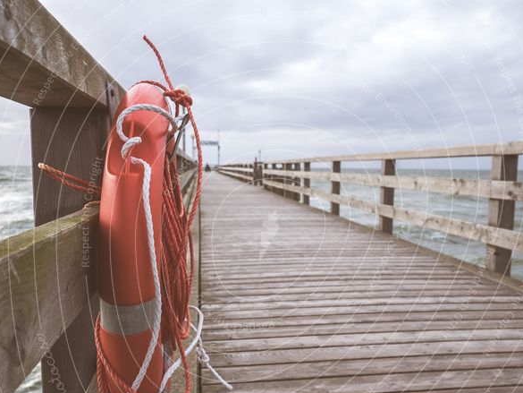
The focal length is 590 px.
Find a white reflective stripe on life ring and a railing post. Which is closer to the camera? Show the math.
White reflective stripe on life ring: at (126, 317), depth ≈ 122.6 cm
Railing post: at (49, 204), depth ≈ 147.2 cm
Compare the depths: 122.6 < 147.2
Closer to the camera: white reflective stripe on life ring
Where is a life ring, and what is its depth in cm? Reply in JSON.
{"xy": [133, 255], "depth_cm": 119.4}
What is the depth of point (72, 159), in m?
1.457
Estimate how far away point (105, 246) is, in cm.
119.8
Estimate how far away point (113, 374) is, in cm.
127.2
